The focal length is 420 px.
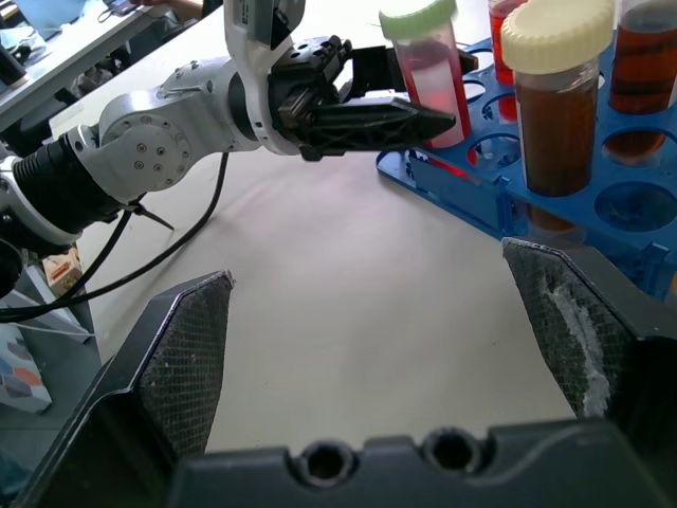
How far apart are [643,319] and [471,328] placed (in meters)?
0.163

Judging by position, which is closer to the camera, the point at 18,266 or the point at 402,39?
the point at 402,39

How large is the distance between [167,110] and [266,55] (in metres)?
0.072

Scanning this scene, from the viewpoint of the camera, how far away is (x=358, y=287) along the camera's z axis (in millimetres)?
257

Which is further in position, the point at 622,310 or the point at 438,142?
the point at 438,142

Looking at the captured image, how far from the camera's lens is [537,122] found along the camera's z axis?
166 mm

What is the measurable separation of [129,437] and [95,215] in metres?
0.255

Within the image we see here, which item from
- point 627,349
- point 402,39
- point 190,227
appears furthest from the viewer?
point 190,227

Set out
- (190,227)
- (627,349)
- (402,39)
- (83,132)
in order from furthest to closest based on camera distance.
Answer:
(190,227)
(83,132)
(402,39)
(627,349)

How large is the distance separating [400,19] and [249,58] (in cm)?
8.1

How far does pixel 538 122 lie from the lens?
0.165 meters

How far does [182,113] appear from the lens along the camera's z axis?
0.253 metres

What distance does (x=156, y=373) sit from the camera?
6.5 cm

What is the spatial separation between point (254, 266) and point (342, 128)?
11.9cm

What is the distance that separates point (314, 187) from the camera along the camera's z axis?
332mm

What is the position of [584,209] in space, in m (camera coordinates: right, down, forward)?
(0.109, -0.019, 0.180)

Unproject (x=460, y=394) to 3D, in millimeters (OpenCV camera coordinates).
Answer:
(60, 66, 197)

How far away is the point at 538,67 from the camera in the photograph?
5.83 inches

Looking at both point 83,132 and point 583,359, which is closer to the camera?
point 583,359

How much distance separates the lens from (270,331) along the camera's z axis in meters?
0.251

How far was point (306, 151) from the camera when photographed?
0.244 m

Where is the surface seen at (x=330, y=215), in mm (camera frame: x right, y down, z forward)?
(-2, -28, 306)
